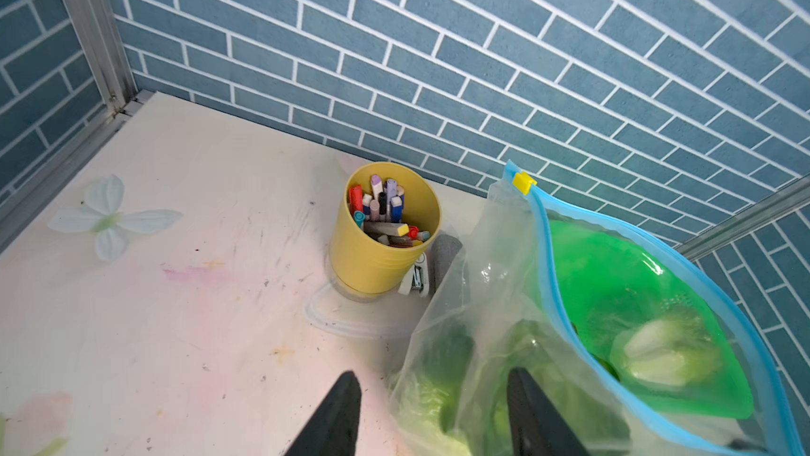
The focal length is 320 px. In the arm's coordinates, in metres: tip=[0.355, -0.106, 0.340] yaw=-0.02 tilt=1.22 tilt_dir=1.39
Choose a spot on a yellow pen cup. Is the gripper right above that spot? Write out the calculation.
Yellow pen cup: at (363, 262)
Where the gripper would land: below the picture
Gap right in the picture ≈ 0.015 m
Gap up in the picture ≈ 0.153 m
Picture right, in the arm's axes = (cos(yaw), sin(yaw)) = (cos(-0.02), sin(-0.02)) = (1.000, -0.020)
Picture up, in the arm's axes = (-sin(yaw), cos(yaw)) = (0.020, 1.000)
Move = gap right * picture right + gap up * picture up = 0.015 * (1.000, -0.020) + 0.153 * (0.020, 1.000) = (0.018, 0.153) m
Target = tip + move = (0.355, -0.106) + (0.018, 0.153) = (0.373, 0.047) m
Length of the move = sqrt(0.018^2 + 0.153^2) = 0.154 m
Lined up (within 0.02 m)? 0.154 >= 0.02, so no
